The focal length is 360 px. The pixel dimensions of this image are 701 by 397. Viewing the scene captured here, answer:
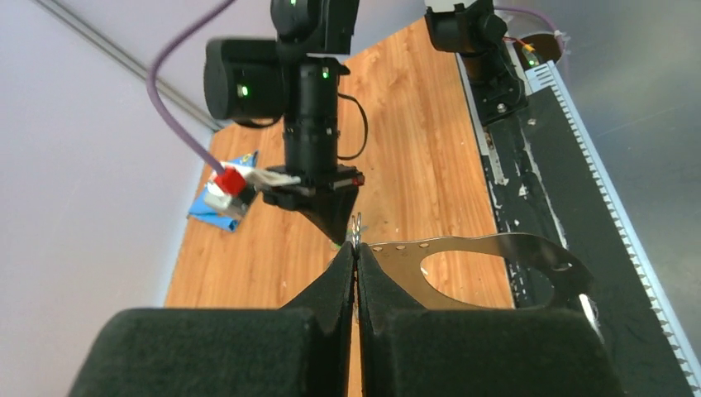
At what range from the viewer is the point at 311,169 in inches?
13.99

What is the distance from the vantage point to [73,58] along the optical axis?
2.594ft

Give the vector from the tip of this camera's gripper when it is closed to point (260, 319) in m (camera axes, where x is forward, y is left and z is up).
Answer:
(-0.115, 0.009, 0.007)

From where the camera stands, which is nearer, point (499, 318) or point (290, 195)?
point (499, 318)

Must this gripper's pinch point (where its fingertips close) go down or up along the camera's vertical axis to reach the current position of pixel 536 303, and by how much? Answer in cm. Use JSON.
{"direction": "down", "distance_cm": 9.2}

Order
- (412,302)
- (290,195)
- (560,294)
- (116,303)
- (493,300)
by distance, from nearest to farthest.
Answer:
(412,302) < (290,195) < (560,294) < (493,300) < (116,303)

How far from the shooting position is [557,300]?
376mm

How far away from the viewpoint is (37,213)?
65.4 centimetres

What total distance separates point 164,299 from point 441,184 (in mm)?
660

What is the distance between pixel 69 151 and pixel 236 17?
0.46 metres

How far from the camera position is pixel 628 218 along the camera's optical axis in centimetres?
37.5

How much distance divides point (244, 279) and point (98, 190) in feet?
1.28

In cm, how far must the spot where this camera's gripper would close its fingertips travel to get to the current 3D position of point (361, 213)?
43.6

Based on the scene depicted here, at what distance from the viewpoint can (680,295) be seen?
1.063ft

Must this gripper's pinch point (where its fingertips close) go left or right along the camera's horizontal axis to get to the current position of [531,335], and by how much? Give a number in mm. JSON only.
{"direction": "right", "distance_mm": 17}

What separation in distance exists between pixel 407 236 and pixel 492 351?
49.1 cm

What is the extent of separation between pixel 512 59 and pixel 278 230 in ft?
1.64

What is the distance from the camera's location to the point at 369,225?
22.30 inches

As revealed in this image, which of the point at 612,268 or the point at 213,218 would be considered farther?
the point at 213,218

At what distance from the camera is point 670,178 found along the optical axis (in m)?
0.37

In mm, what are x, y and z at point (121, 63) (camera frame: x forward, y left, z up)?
(880, 588, 346)

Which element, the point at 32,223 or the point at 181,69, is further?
the point at 181,69

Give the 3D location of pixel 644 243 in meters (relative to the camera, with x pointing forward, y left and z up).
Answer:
(0.357, -0.291, -0.042)

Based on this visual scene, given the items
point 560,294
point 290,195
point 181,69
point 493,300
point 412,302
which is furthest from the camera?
point 181,69

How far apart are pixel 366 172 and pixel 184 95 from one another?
0.67 metres

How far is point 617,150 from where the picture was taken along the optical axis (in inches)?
16.24

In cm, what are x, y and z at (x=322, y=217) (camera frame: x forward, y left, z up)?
(38.0, 3.6, -1.6)
